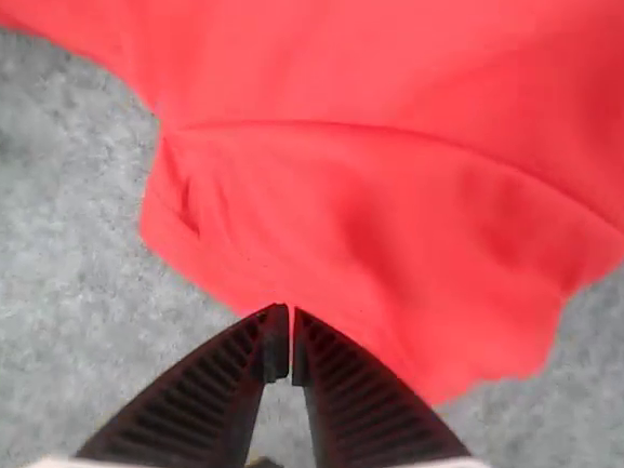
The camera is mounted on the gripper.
<question>Q: distance between point (11, 47) and point (350, 93)? Answer in cm.</question>
<answer>9.6 centimetres</answer>
<question>Compute the norm of the vector from point (135, 308) to point (612, 126). Answer in cm.</question>
<answer>16.6 centimetres</answer>
<question>point (303, 329) further than 30 centimetres from cam</question>
<answer>no</answer>
<question>Measured from the camera, is point (612, 126) farther than point (135, 308)?</question>
<answer>no</answer>
<question>Estimate the camera's range to point (319, 277). Answer in cm.</question>
<answer>15.4 centimetres</answer>
<question>please estimate depth for point (350, 93)
Answer in cm.</question>
<answer>14.5 centimetres</answer>
<question>What's the camera's distance to point (498, 206)? Answer in cm.</question>
<answer>15.4 centimetres</answer>
